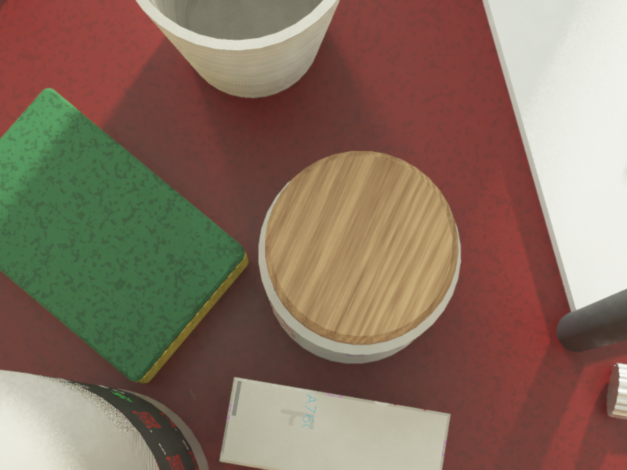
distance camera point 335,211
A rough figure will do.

42 centimeters

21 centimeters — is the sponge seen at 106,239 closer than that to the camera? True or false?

false

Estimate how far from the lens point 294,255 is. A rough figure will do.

42 centimeters

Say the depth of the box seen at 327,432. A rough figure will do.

42 centimeters

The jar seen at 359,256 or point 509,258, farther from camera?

point 509,258

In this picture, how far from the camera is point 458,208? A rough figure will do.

52 centimeters

